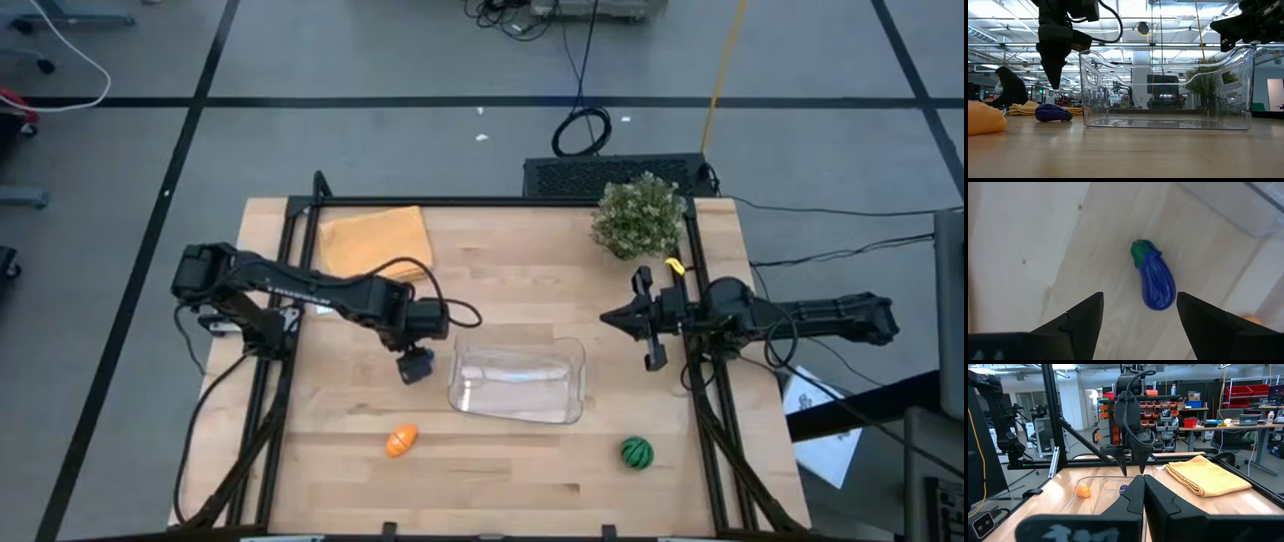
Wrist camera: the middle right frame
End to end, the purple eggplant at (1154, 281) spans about 0.075 m.
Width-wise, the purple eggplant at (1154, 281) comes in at 0.028 m.
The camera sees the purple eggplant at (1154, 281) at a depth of 0.159 m.
